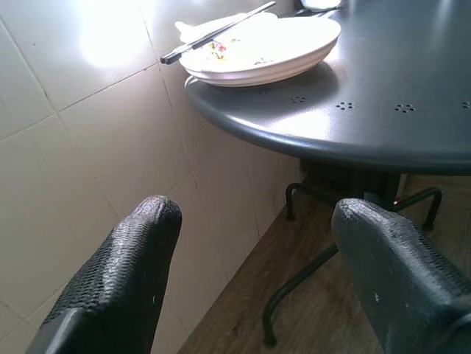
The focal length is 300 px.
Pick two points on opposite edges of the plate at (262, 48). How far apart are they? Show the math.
Physical size ≈ 19.3 cm
Edge pixels: (180, 63), (338, 36)
Apparent size = √((338 − 180)² + (63 − 36)²) = 160 px
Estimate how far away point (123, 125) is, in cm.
50.6
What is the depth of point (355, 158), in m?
0.24
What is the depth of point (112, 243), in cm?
7.0
